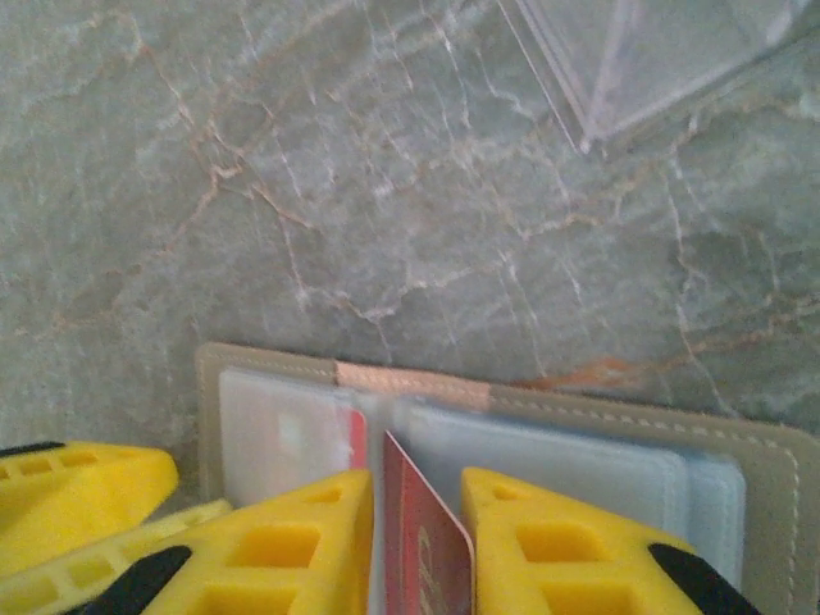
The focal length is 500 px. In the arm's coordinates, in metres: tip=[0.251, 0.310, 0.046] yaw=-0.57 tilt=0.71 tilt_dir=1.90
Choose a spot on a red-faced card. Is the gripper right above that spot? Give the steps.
Red-faced card: at (428, 547)
Where the gripper would land: (425, 486)
Error right in the picture ≈ 0.001 m
Error up in the picture ≈ -0.011 m
Picture right, in the arm's axes = (cos(yaw), sin(yaw)) = (cos(-0.57), sin(-0.57)) = (0.842, -0.540)
Picture up, in the arm's axes = (-sin(yaw), cos(yaw)) = (0.540, 0.842)
Move = error right × picture right + error up × picture up = 0.001 × (0.842, -0.540) + (-0.011) × (0.540, 0.842) = (-0.005, -0.010) m
Target = tip + move = (0.251, 0.310) + (-0.005, -0.010) = (0.246, 0.300) m
Length of the move = √((-0.005)² + (-0.010)²) = 0.011 m
Lined up (within 0.02 m)? 0.011 < 0.02, so yes
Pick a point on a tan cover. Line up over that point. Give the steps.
Tan cover: at (778, 458)
Where the gripper would land: (425, 486)
Error right in the picture ≈ 0.055 m
Error up in the picture ≈ 0.008 m
Picture right, in the arm's axes = (cos(yaw), sin(yaw)) = (cos(-0.57), sin(-0.57)) = (0.842, -0.540)
Picture up, in the arm's axes = (-sin(yaw), cos(yaw)) = (0.540, 0.842)
Move = error right × picture right + error up × picture up = 0.055 × (0.842, -0.540) + 0.008 × (0.540, 0.842) = (0.051, -0.023) m
Target = tip + move = (0.251, 0.310) + (0.051, -0.023) = (0.302, 0.287) m
Length of the move = √(0.051² + (-0.023)²) = 0.056 m
Already lined up (within 0.02 m)? 0.056 ≥ 0.02, so no
